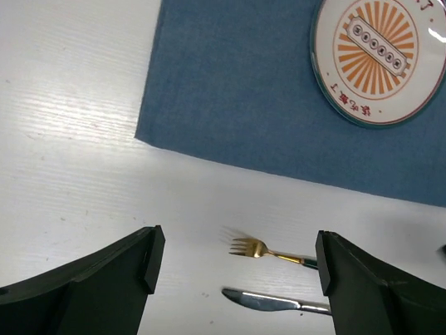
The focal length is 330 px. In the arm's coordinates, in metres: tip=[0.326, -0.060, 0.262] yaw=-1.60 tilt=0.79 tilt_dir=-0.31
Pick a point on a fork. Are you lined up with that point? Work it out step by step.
Fork: pixel (263, 249)
Going straight down, the gripper lands at: (190, 185)
Offset right in the picture ≈ 0.093 m
Offset up in the picture ≈ -0.084 m
Picture right, in the arm's axes = (cos(yaw), sin(yaw)) = (cos(-1.60), sin(-1.60)) = (-0.029, -1.000)
Picture up, in the arm's axes = (-sin(yaw), cos(yaw)) = (1.000, -0.029)
Move = offset right · picture right + offset up · picture up = 0.093 · (-0.029, -1.000) + (-0.084) · (1.000, -0.029) = (-0.087, -0.091) m
Target = tip + move = (0.326, -0.060) + (-0.087, -0.091) = (0.239, -0.151) m
Length of the move = √((-0.087)² + (-0.091)²) = 0.126 m
Lined up (within 0.02 m)? 0.126 ≥ 0.02, so no
